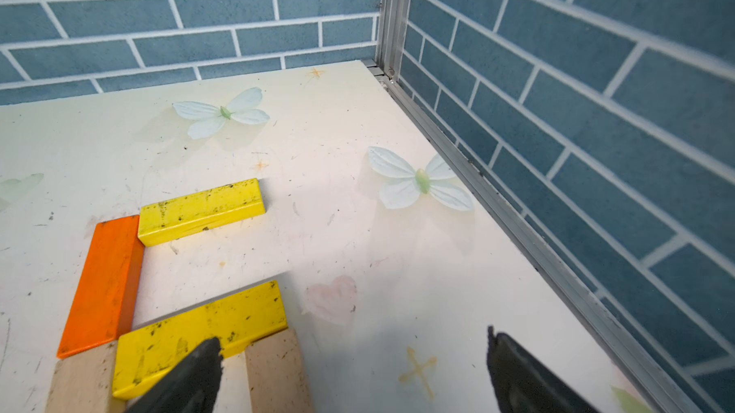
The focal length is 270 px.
Could you tell me how far to the left or right the tan bar is from the fingers?
1.5 in left

From the hand camera, give the tan bar's vertical offset from the gripper centerline.
2.5 in down

Would the tan bar remain out ahead of the end effector after it moves 2.1 in forward?
No

